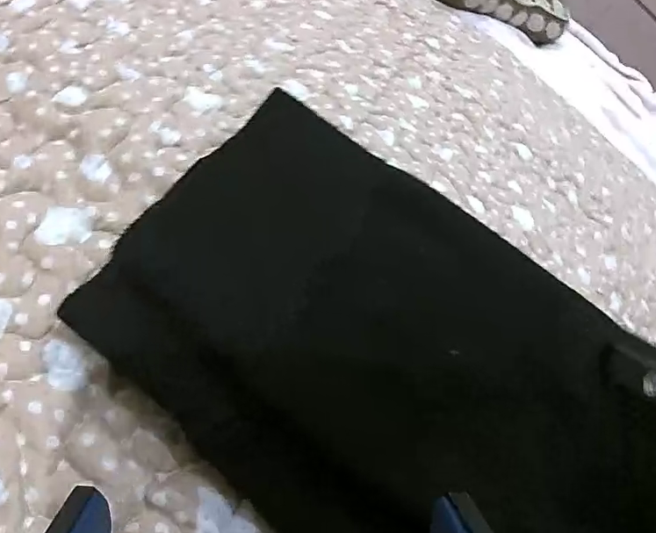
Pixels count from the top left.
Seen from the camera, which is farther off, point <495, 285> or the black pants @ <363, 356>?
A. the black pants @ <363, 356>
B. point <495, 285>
B

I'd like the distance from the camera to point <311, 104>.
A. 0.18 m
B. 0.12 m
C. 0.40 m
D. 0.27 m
D

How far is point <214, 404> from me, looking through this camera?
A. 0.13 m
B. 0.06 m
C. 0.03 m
A

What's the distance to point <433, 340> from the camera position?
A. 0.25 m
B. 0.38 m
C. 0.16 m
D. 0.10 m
C

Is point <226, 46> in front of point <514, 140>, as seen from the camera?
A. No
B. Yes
B

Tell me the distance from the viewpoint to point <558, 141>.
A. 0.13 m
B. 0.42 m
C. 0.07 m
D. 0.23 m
B

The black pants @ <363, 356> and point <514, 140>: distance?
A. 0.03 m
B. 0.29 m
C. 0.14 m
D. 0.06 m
B

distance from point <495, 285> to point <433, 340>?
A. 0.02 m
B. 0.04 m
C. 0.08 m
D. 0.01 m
B

